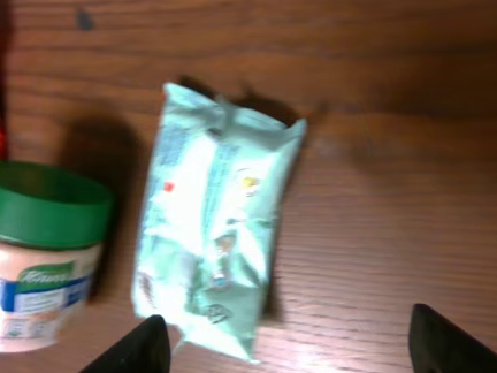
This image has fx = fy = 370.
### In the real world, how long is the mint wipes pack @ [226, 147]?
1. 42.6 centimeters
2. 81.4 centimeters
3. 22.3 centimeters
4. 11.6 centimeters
4

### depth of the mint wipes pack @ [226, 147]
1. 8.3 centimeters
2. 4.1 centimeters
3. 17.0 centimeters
3

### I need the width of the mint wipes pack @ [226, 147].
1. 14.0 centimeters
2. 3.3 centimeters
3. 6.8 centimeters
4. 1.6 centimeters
3

